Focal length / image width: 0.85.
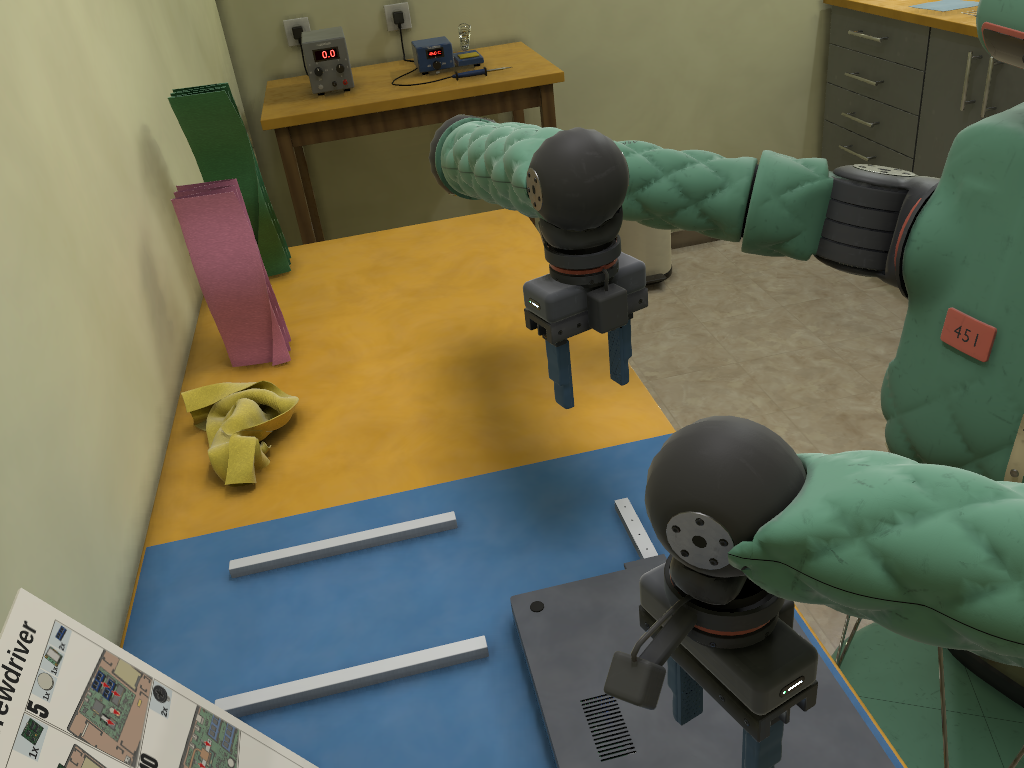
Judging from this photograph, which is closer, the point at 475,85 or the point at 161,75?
the point at 161,75

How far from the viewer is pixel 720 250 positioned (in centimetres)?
358.0

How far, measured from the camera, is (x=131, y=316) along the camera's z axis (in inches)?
47.76

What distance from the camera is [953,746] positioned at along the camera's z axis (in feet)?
4.424

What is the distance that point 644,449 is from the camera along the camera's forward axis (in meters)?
1.112

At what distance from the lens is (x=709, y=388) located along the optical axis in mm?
2700

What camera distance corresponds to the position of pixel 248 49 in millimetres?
2957

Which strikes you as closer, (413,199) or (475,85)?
(475,85)

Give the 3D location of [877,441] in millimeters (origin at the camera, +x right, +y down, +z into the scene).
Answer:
(991, 156, 2379)

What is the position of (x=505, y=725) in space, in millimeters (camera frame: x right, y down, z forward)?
(-6, 304, 781)

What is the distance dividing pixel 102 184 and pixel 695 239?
9.171ft

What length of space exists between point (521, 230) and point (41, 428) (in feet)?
3.733

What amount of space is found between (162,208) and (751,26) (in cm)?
251.8

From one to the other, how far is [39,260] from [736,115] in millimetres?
2999

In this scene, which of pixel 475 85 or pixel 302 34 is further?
pixel 302 34

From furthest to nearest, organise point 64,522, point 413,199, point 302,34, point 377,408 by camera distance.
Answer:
point 413,199, point 302,34, point 377,408, point 64,522

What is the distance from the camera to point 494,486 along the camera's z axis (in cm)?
108.1

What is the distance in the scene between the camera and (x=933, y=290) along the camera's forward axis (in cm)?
102.0

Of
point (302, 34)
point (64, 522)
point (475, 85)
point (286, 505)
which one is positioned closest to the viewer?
point (64, 522)

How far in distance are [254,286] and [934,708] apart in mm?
1272

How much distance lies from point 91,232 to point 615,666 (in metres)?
0.936

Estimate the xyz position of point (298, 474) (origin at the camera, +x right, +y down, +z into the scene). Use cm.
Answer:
(-28.0, 11.9, 115.0)

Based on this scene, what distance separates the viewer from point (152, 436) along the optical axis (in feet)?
3.925
